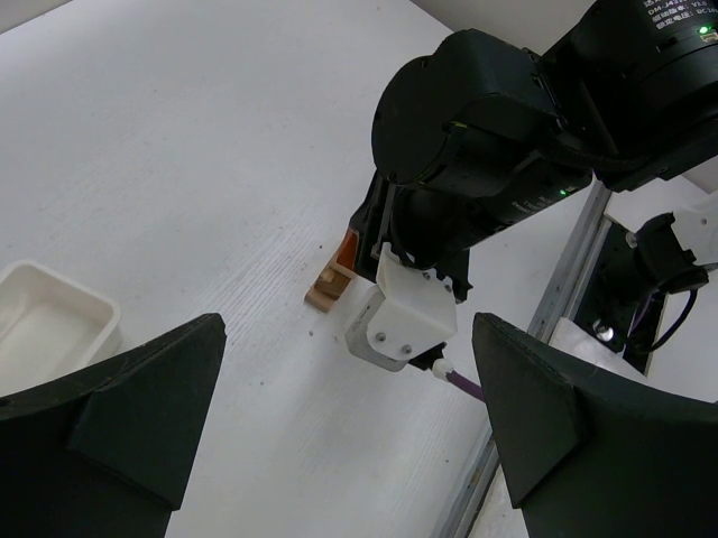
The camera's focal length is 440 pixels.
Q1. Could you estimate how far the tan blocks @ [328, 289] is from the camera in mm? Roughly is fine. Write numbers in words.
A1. Four hundred fifty-four millimetres

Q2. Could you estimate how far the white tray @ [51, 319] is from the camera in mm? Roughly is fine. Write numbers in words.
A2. Three hundred ninety-five millimetres

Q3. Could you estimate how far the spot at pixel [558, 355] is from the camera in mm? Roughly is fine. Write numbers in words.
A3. One hundred millimetres

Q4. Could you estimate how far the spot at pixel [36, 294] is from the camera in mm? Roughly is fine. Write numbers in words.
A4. Three hundred eighty-two millimetres

